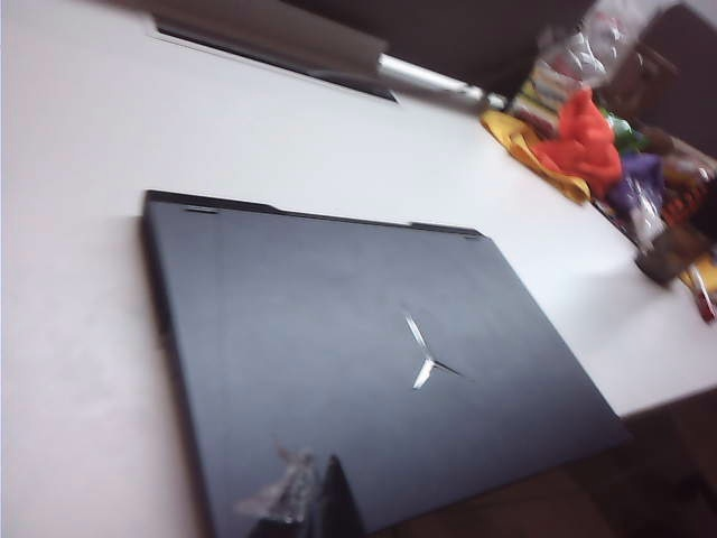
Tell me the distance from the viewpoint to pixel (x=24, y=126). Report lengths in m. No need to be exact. 0.38 m
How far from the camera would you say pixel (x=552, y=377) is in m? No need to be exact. 0.45 m
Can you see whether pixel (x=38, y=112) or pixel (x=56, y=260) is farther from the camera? Pixel (x=38, y=112)
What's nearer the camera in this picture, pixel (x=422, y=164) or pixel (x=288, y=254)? Pixel (x=288, y=254)
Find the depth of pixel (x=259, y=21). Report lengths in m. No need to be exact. 0.71 m
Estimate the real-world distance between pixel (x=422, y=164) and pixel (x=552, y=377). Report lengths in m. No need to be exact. 0.35 m
